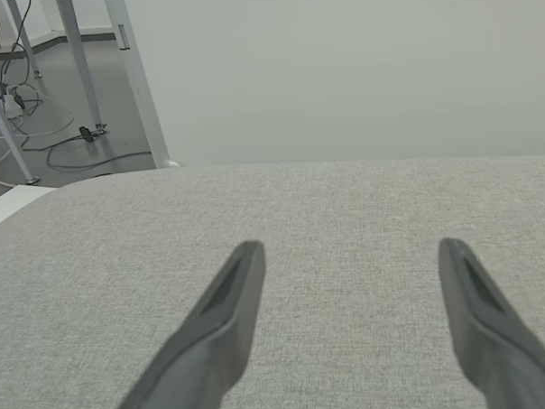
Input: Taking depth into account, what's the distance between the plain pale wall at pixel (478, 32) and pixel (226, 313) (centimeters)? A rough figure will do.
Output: The distance is about 58 centimeters.
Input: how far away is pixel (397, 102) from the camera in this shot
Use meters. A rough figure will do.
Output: 0.61 meters or so.
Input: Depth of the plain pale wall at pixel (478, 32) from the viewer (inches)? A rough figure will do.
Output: Estimated at 21 inches.
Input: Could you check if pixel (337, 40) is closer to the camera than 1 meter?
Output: yes
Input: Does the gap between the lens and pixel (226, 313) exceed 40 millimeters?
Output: yes
